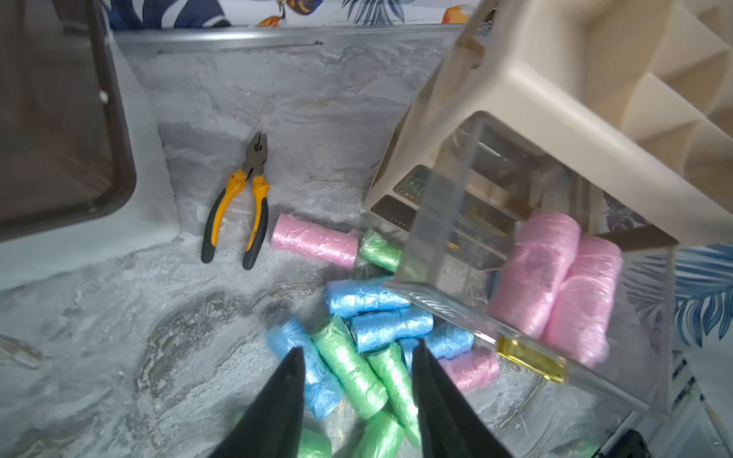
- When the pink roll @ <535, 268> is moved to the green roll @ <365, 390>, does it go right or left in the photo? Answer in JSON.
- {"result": "left"}
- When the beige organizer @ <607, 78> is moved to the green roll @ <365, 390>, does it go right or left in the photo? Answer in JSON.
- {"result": "left"}
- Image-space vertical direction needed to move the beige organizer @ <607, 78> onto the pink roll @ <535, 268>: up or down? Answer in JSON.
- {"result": "down"}
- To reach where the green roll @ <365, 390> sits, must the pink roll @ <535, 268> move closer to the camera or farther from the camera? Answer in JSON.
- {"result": "farther"}
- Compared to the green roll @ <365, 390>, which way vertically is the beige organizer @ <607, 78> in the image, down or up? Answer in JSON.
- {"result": "up"}
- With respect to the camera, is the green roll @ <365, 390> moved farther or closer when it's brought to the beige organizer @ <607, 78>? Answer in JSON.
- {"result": "closer"}
